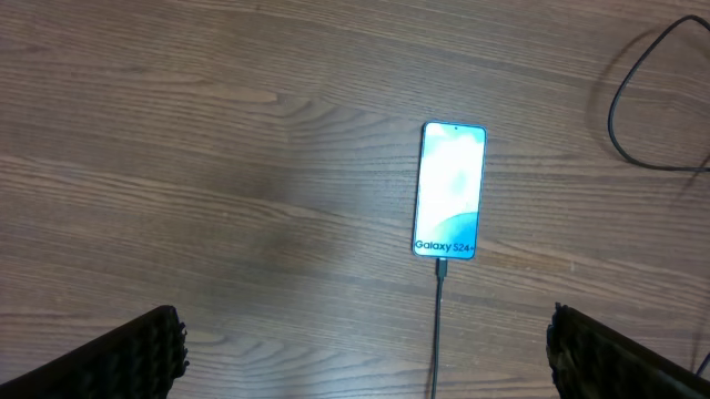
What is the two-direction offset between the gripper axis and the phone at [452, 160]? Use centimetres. Right: 11.2 centimetres, down: 7.1 centimetres.
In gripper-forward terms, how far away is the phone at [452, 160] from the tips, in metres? 0.328 metres.
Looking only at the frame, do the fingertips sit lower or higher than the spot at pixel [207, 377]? Higher.
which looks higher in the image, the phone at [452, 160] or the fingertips The phone at [452, 160].
